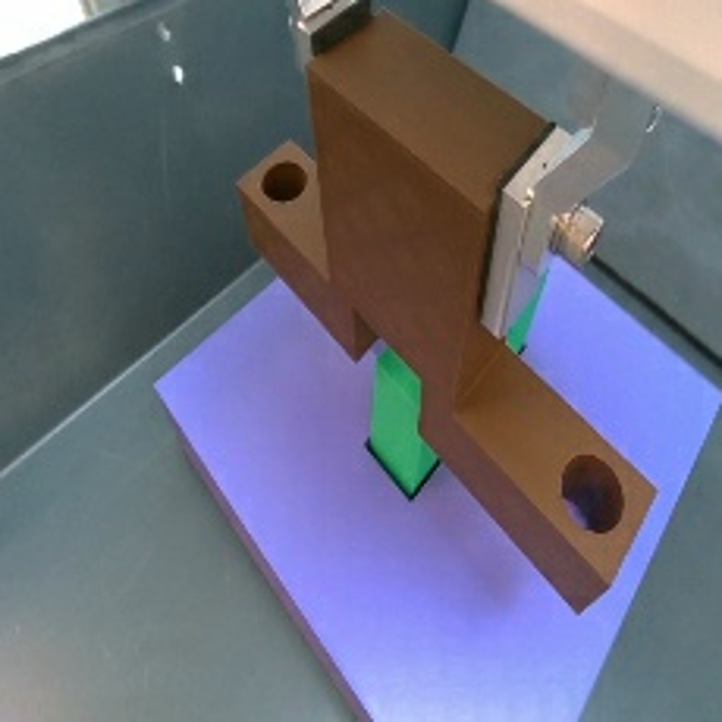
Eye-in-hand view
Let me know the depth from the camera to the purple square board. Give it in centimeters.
21.8 centimeters.
